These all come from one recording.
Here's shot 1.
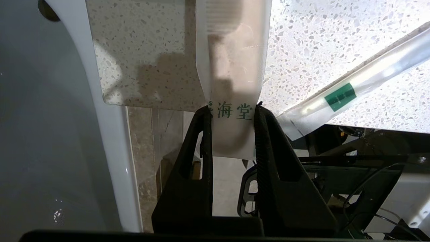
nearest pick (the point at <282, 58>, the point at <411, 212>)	The point at <282, 58>
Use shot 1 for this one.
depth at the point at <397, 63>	21.3 cm
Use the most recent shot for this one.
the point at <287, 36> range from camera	21.7 cm
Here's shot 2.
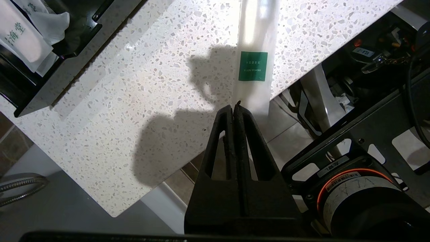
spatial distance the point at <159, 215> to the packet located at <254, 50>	52.6 cm
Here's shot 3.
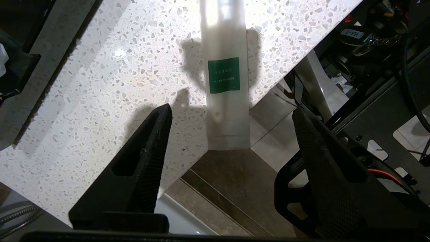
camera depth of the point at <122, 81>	20.3 cm
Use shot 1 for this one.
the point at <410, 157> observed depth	35.7 cm
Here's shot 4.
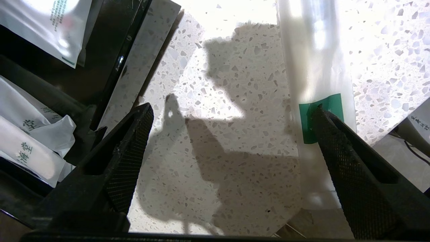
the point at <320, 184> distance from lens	15.9 cm
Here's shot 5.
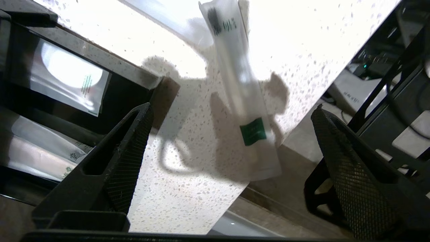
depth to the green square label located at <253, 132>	25.0 cm
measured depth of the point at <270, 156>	26.6 cm
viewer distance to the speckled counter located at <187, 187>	30.0 cm
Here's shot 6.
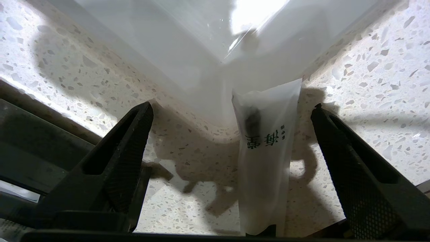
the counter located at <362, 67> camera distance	11.3 cm
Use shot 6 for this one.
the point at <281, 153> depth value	12.8 cm
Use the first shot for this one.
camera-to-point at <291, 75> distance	23.7 cm
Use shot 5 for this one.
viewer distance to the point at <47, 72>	21.6 cm
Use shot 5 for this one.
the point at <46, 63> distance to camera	21.1 cm
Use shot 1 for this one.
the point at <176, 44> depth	22.3 cm
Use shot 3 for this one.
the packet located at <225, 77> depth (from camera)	18.7 cm
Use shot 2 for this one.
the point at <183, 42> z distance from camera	22.2 cm
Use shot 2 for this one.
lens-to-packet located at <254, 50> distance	20.7 cm
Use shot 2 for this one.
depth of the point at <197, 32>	21.8 cm
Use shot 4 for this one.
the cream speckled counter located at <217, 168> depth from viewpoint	17.8 cm
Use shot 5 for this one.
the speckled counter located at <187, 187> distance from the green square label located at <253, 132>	12.3 cm
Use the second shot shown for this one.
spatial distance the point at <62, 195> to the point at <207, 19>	68.5 cm
